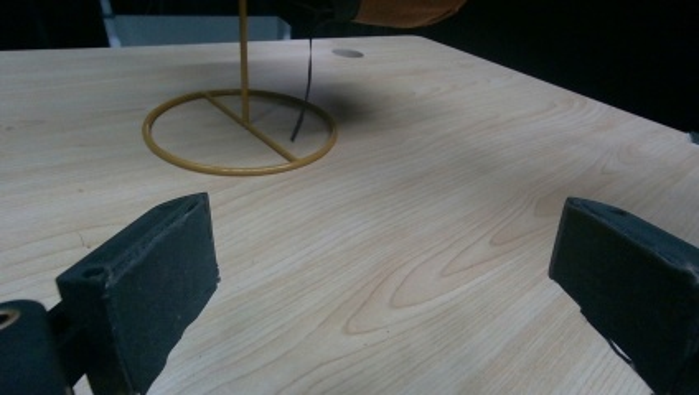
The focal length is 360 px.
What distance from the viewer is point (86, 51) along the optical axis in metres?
0.421

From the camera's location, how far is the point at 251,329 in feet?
0.522

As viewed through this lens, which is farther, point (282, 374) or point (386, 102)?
point (386, 102)

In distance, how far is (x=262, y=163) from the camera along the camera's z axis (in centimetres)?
27.1

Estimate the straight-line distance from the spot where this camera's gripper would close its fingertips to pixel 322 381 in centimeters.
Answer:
7.7

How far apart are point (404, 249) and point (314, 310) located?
0.070 meters

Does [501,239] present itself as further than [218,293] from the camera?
Yes

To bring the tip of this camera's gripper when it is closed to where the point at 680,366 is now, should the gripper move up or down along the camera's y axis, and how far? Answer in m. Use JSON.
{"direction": "down", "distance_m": 0.021}

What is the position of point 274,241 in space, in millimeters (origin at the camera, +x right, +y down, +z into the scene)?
(-43, 25, 206)

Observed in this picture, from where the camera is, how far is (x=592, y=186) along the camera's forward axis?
12.13 inches

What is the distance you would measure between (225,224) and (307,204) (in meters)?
0.054

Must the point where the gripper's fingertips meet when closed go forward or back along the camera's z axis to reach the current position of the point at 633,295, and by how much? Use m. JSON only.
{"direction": "back", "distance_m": 0.045}

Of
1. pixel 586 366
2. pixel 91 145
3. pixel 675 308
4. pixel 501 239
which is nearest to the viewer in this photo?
pixel 675 308

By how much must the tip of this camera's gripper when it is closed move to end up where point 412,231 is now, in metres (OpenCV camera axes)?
(0.031, 0.014, 0.116)

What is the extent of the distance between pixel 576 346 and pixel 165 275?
0.189 meters

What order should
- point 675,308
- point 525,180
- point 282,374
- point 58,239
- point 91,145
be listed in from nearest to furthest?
1. point 675,308
2. point 282,374
3. point 58,239
4. point 91,145
5. point 525,180

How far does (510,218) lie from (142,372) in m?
0.244

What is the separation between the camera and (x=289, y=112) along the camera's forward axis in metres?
0.354

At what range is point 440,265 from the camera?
0.207 meters

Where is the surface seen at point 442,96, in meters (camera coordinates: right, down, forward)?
(0.118, -0.129, 0.454)

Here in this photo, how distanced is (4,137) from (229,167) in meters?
0.163

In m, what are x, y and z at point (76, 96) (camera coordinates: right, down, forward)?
(-0.250, -0.093, 0.324)

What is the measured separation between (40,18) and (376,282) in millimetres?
1665

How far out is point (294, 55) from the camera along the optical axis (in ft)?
1.693

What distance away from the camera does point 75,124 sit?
0.935 ft

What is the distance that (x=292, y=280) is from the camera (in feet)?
0.605

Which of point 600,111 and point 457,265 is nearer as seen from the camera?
point 457,265
